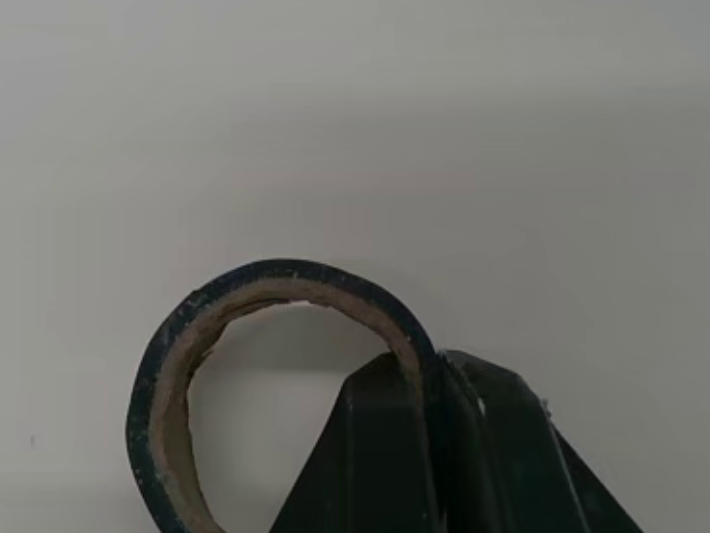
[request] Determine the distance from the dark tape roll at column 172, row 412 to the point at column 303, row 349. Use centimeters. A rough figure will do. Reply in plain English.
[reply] approx 2 cm
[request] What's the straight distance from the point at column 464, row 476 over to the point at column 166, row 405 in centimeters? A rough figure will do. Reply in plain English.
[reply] Somewhere around 4 cm.
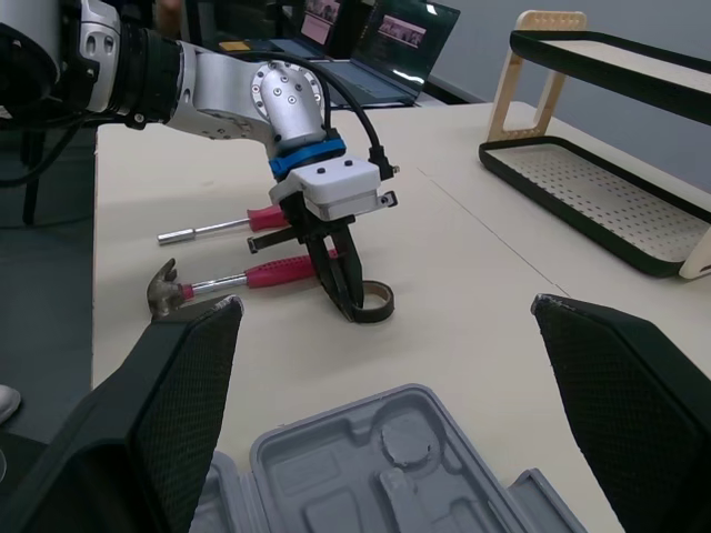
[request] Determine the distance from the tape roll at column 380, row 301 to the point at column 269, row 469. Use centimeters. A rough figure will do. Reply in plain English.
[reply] approx 16 cm
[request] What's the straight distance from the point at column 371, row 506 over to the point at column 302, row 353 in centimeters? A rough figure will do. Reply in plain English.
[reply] Somewhere around 12 cm.
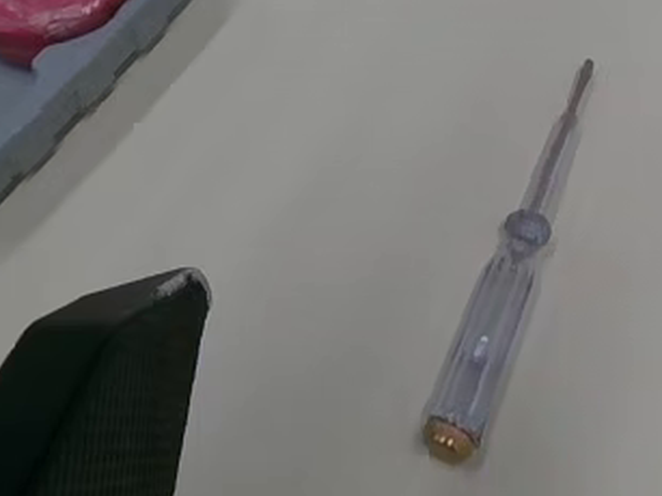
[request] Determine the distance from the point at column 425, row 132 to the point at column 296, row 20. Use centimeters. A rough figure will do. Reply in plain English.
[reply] approx 6 cm
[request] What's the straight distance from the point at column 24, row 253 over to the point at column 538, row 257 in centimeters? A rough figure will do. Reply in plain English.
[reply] Somewhere around 14 cm.
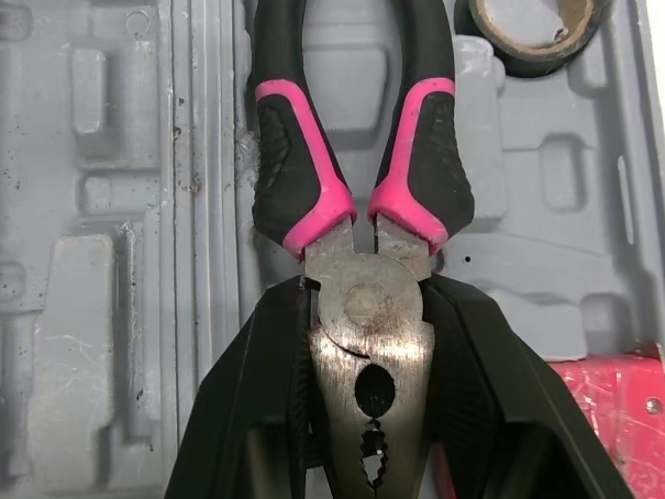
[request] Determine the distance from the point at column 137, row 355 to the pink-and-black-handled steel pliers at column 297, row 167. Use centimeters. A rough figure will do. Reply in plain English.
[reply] approx 6 cm
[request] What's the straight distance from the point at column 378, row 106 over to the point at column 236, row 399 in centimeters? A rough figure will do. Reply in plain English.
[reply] Somewhere around 9 cm.
